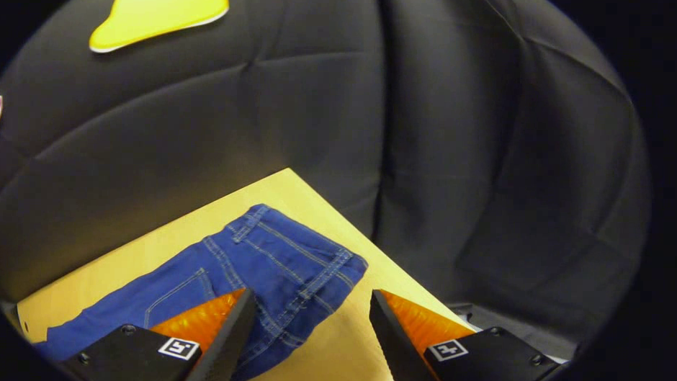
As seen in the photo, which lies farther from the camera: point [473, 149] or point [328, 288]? point [473, 149]
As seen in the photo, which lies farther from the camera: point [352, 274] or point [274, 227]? point [274, 227]
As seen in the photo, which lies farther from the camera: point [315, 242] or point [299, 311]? point [315, 242]
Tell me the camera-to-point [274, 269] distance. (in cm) 17.6
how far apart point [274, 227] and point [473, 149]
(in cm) 45.4
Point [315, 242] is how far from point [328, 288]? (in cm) 5.1
